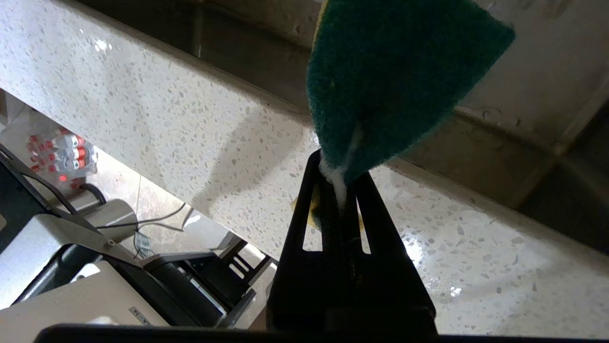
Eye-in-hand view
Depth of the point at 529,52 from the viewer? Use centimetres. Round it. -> 29 cm
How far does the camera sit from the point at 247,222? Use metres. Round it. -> 0.21 m
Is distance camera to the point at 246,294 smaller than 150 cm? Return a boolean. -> true
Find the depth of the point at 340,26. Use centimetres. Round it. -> 9 cm
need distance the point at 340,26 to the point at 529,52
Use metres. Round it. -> 0.30 m
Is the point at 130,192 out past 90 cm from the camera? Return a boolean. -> true
